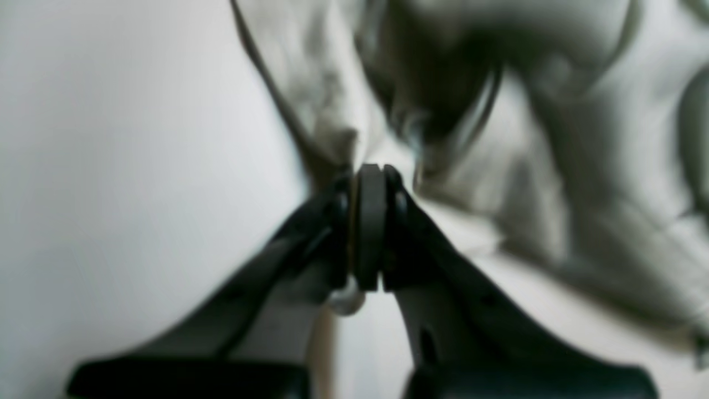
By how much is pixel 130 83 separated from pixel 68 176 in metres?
0.044

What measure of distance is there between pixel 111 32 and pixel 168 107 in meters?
0.036

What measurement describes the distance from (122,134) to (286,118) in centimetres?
6.7

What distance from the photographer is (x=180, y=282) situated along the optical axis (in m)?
0.127

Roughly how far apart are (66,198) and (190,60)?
0.245 ft

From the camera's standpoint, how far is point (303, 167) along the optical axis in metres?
0.145

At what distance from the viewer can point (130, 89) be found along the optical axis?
123 millimetres

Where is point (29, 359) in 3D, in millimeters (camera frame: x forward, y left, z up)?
(111, 126, -60)

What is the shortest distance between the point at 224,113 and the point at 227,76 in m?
0.017

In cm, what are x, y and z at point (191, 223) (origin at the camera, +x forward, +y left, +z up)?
(12.9, 7.3, -0.9)

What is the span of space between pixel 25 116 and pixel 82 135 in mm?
20

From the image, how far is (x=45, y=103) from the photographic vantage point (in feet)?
0.375

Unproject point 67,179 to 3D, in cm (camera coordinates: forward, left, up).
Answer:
(11.6, 11.4, 0.9)

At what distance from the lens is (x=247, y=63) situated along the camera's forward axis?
0.141m

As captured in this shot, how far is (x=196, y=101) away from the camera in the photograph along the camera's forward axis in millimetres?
132

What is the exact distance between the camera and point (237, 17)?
0.141 meters

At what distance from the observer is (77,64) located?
0.118 metres

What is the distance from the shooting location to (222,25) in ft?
0.451
